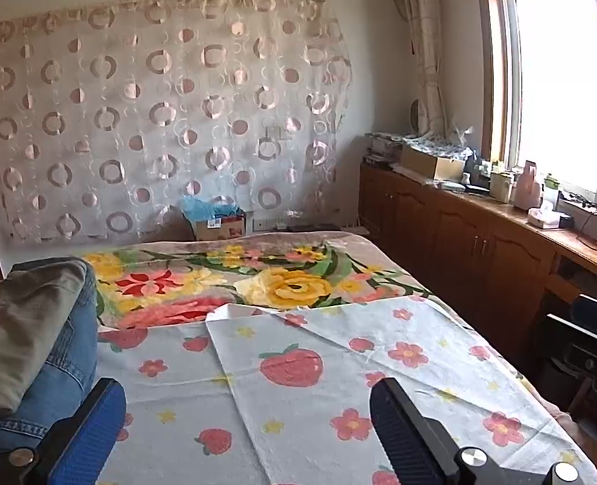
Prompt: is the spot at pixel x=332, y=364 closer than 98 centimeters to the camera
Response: yes

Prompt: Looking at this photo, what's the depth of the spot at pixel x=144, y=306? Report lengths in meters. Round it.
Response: 1.05 meters

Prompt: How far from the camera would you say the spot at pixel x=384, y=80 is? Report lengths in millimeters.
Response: 2366 millimeters

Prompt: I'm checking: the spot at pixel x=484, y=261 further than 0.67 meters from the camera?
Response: yes

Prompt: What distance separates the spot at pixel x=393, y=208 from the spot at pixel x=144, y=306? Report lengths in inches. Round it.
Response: 66 inches

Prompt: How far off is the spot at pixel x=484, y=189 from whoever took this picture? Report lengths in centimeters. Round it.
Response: 188 centimeters

